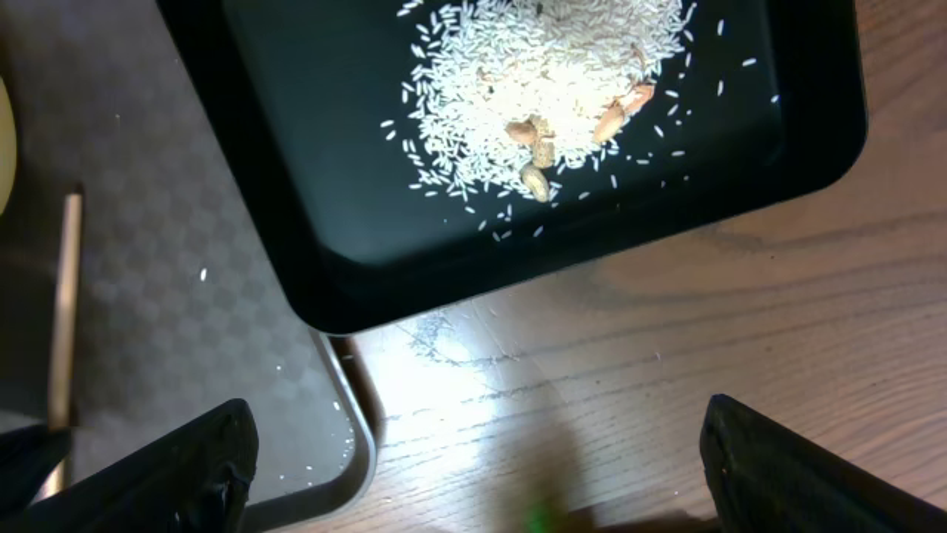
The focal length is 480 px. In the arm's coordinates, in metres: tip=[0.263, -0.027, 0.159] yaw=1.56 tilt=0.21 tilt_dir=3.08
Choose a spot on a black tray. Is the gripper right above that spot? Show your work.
Black tray: at (379, 250)
Where the gripper would land: (467, 263)
Offset right in the picture ≈ -0.047 m
Offset up in the picture ≈ 0.005 m
Picture right, in the arm's axes = (cos(yaw), sin(yaw)) = (cos(1.56), sin(1.56)) = (0.011, 1.000)
Picture up, in the arm's axes = (-sin(yaw), cos(yaw)) = (-1.000, 0.011)
Move = offset right × picture right + offset up × picture up = -0.047 × (0.011, 1.000) + 0.005 × (-1.000, 0.011) = (-0.006, -0.047) m
New position = tip + move = (0.263, -0.027) + (-0.006, -0.047) = (0.257, -0.074) m
Length of the move = √((-0.006)² + (-0.047)²) = 0.047 m
Lined up (within 0.02 m)? 0.047 ≥ 0.02, so no
